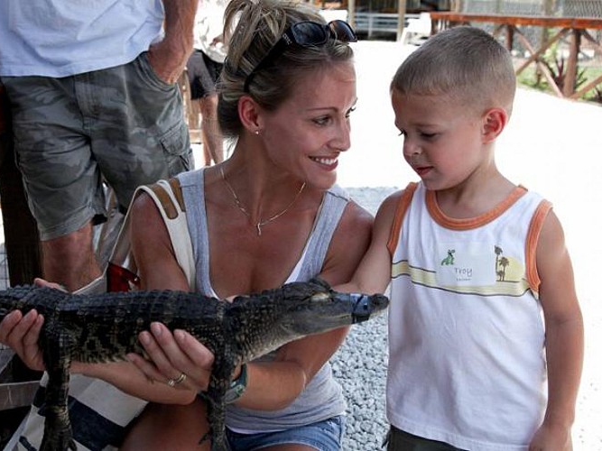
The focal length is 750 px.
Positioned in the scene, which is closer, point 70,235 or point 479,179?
point 479,179

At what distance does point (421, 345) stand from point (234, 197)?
2.55 feet

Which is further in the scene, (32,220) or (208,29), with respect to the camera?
(208,29)

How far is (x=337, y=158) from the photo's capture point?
230 cm

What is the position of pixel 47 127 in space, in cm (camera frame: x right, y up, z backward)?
(-104, 40, -307)

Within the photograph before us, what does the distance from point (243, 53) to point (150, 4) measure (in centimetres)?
123

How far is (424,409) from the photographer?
2.16 metres

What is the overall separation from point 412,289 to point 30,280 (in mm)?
1971

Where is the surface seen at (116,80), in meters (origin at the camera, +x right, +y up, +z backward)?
(-0.78, 0.61, -3.18)

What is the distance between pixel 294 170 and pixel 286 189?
6.9 inches

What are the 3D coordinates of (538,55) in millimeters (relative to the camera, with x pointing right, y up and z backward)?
(5180, 3713, -16425)

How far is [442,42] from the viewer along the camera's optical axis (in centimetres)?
209

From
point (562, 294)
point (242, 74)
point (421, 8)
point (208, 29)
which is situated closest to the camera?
point (562, 294)

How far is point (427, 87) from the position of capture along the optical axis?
79.1 inches

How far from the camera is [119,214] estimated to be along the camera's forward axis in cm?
390

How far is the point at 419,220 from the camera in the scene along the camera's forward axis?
2.16 meters

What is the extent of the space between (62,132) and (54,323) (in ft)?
4.39

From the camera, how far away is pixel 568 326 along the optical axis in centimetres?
202

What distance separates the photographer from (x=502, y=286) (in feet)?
6.68

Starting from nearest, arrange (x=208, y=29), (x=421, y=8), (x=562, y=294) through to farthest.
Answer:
(x=562, y=294), (x=208, y=29), (x=421, y=8)

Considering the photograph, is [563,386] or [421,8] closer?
[563,386]

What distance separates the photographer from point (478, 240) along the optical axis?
6.73 feet

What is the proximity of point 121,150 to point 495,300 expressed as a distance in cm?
184
